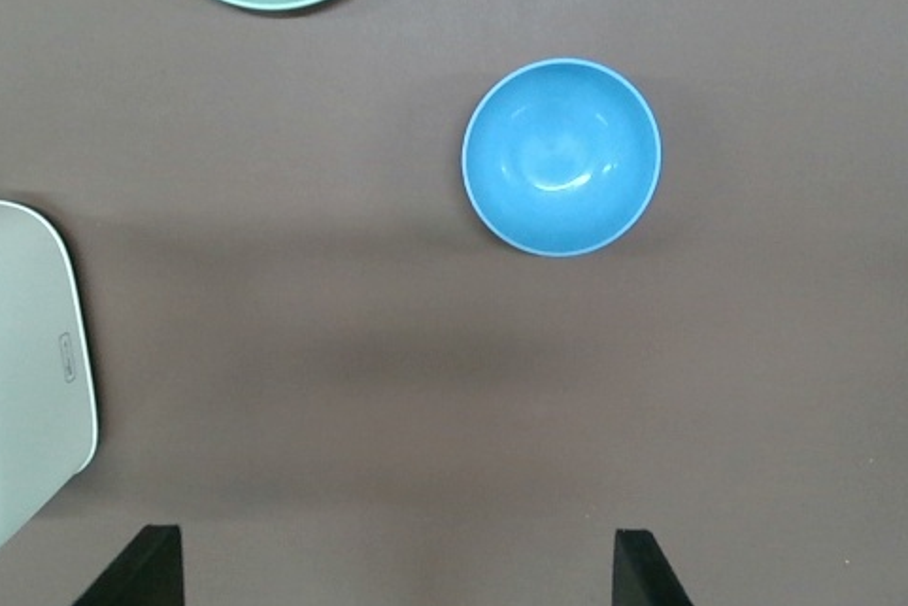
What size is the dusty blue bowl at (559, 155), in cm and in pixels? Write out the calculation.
Real size ≈ 13.5 cm
Edge pixels: (461, 158), (661, 158)
Size in pixels = 661 - 461 = 200 px
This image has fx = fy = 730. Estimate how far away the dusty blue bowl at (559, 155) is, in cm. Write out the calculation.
Distance from the camera = focal length × real size / size in pixels = 730 × 13.5 / 200 = 49.3 cm
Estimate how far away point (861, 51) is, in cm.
52.6
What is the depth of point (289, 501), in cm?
62.0
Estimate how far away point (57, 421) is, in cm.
52.8
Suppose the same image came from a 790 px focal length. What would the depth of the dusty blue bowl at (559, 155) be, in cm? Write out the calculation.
Distance from the camera = focal length × real size / size in pixels = 790 × 13.5 / 200 = 53.3 cm
